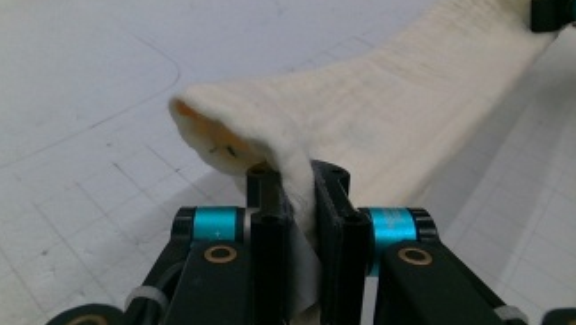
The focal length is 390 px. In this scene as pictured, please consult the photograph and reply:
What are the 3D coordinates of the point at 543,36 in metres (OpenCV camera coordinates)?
(0.164, -0.082, 0.266)

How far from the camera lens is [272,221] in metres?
0.081

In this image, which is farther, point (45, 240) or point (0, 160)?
point (0, 160)

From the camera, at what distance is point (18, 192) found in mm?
164

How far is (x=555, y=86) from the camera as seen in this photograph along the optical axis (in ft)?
0.994

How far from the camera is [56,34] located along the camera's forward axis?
0.263m

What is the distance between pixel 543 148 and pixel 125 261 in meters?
0.241

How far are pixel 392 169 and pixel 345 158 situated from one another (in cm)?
2.1

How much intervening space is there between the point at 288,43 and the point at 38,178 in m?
0.197

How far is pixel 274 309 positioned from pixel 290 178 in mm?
38

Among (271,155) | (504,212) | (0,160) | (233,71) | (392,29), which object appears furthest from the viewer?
(392,29)

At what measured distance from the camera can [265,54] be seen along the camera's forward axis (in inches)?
11.03

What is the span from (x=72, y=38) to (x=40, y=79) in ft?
0.172

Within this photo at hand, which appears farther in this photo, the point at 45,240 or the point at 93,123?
the point at 93,123

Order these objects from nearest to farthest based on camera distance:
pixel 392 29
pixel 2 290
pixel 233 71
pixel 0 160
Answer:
1. pixel 2 290
2. pixel 0 160
3. pixel 233 71
4. pixel 392 29

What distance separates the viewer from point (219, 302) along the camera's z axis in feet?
0.195

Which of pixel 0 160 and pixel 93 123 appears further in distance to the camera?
pixel 93 123

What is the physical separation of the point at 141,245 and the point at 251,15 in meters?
0.233

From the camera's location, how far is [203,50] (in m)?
0.272

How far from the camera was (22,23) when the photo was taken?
268mm

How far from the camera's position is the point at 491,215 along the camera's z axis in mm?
196

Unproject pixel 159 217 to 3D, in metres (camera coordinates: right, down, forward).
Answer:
(-0.057, 0.024, 0.166)

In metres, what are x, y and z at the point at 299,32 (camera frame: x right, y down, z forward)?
(0.008, -0.103, 0.311)
